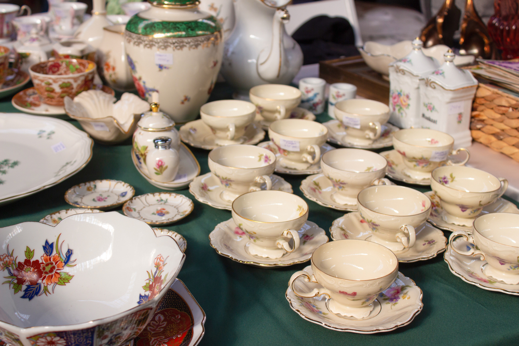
Operator: How much does the porcelain tea caddy near column 448, row 100 measure along its longest side? (in cm) A rough figure will do.
Robot: 15
Operator: Of the porcelain tea caddy near column 448, row 100 and the small porcelain cup near column 350, row 275, which lies nearer to the camera?
Robot: small porcelain cup
Operator: Before I pick it up, is the small porcelain cup near column 350, row 275 wider than 20 cm? (Y/N)
Robot: N
Operator: How wide must the gripper open to fit around the porcelain tea caddy near column 448, row 100? (in cm) A rough figure will do.
Robot: 9
